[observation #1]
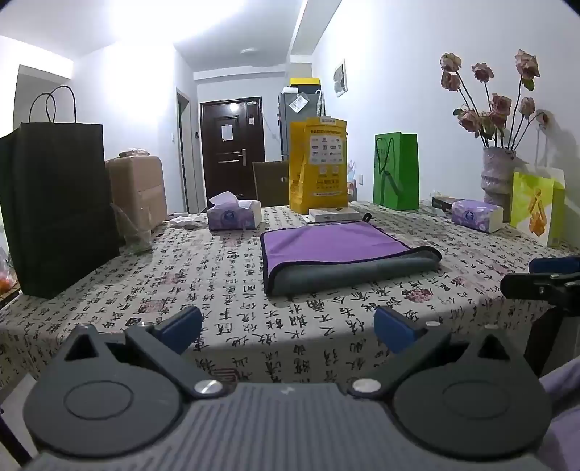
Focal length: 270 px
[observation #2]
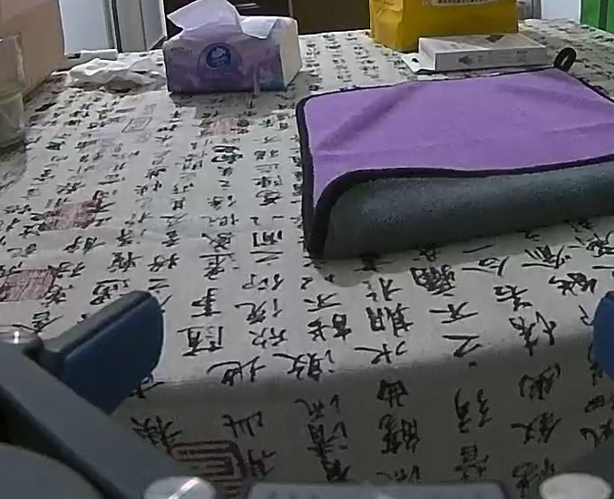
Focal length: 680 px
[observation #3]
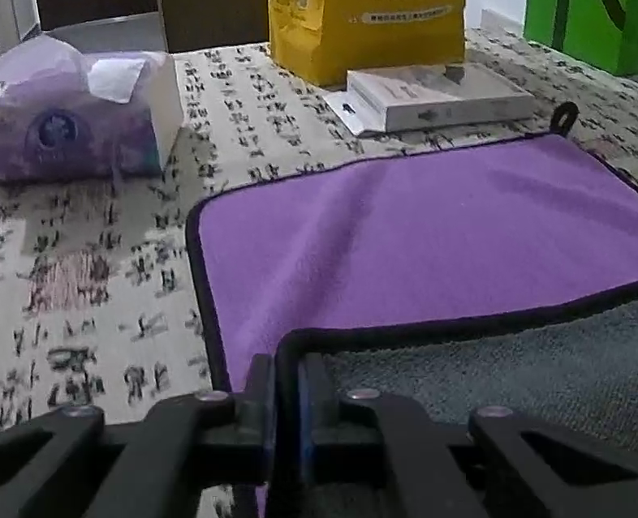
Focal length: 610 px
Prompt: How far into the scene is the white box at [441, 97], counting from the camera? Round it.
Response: Roughly 45 cm.

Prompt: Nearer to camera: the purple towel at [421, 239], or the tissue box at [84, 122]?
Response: The purple towel is closer.

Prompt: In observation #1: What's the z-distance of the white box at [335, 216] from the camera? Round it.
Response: That's 75 cm.

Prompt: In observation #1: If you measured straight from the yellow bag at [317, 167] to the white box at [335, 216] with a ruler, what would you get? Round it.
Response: approx 18 cm

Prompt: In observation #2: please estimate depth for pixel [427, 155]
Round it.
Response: Looks like 49 cm.

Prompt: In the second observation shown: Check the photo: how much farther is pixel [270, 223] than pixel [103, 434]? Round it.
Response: It's 35 cm deeper.

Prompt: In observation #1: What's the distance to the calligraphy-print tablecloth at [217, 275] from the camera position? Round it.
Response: Depth: 44 cm.

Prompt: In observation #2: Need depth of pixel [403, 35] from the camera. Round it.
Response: The camera is 82 cm from pixel [403, 35].

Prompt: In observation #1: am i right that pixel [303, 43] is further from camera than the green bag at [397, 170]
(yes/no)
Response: Yes

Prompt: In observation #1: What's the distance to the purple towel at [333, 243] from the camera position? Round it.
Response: Around 56 cm.

